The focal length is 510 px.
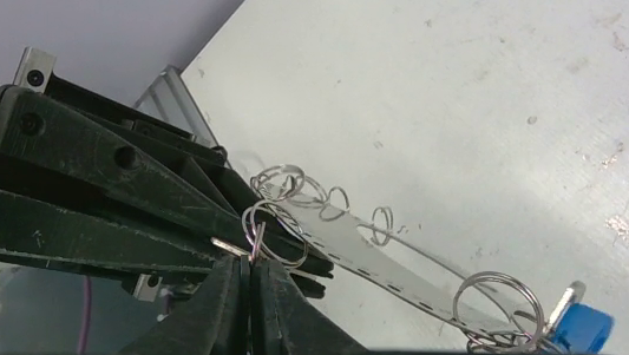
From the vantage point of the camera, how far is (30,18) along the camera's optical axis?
53.9 centimetres

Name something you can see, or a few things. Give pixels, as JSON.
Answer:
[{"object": "keyring", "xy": [255, 231]}]

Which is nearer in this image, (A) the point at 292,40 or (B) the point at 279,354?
(B) the point at 279,354

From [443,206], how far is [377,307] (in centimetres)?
9.9

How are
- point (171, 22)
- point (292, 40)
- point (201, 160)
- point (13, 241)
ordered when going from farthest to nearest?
point (171, 22) → point (292, 40) → point (201, 160) → point (13, 241)

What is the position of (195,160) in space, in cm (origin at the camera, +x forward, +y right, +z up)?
(21.2, -5.0, 0.7)

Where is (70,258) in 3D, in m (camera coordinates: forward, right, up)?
(0.168, -0.084, -0.028)

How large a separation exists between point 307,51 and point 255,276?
1.508 feet

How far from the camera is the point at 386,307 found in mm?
427

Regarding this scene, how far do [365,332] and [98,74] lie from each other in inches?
18.02

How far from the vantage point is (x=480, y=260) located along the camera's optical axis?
400 millimetres

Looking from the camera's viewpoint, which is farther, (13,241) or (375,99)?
(375,99)

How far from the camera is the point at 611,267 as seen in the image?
355mm

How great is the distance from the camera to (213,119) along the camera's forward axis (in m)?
0.61

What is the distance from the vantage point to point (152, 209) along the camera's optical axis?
17.4 centimetres

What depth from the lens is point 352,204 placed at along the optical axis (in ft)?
1.55

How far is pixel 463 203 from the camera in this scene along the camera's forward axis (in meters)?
0.42

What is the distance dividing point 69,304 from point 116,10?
1.273 ft
